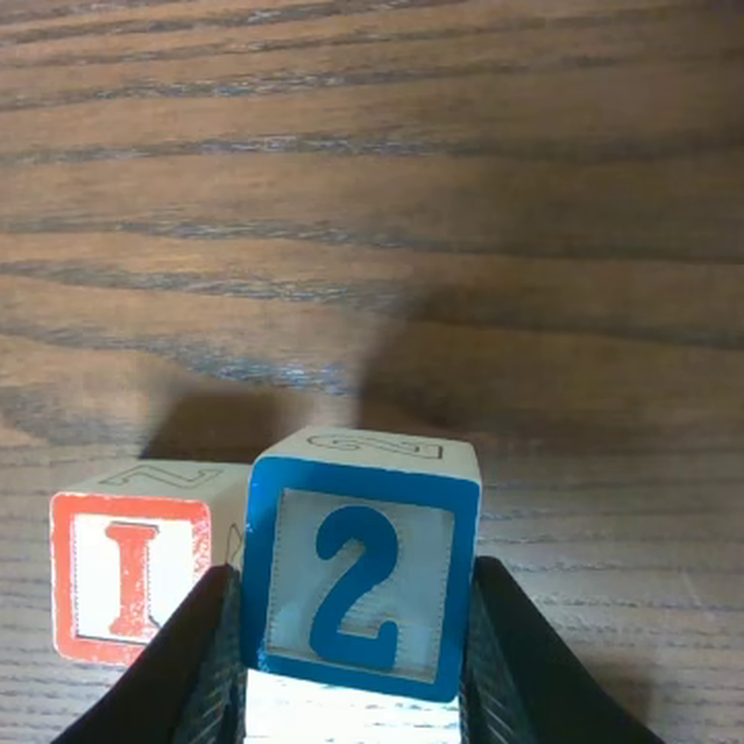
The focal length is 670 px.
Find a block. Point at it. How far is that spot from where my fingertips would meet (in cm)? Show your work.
Where the fingertips would meet: pixel (339, 615), depth ≈ 9.5 cm
Block: pixel (362, 507), depth ≈ 8.2 cm
Forward = object depth - fingertip depth = 8.2 - 9.5 = -1.3 cm
Right of the fingertips ≈ 0.3 cm
Down from the fingertips ≈ -1.8 cm
Total distance = √(forward² + right² + down²) = √((-1.3)² + 0.3² + (-1.8)²) = 2.2 cm
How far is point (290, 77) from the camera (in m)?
0.133
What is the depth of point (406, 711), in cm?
13.6
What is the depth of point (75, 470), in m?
0.148
